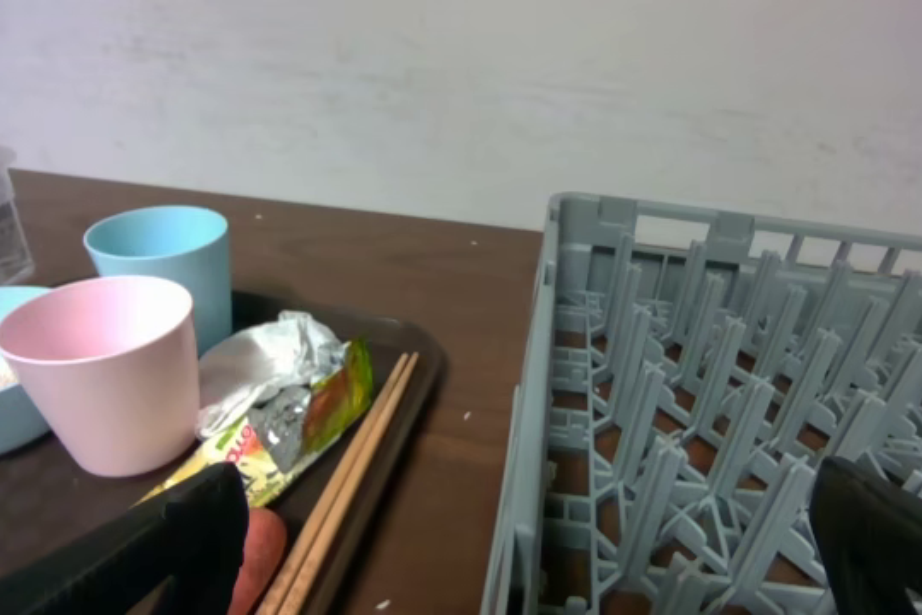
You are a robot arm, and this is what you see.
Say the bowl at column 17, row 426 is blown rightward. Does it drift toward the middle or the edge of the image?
the middle
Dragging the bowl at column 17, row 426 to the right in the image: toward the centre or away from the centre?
toward the centre
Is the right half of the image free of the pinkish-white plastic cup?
yes
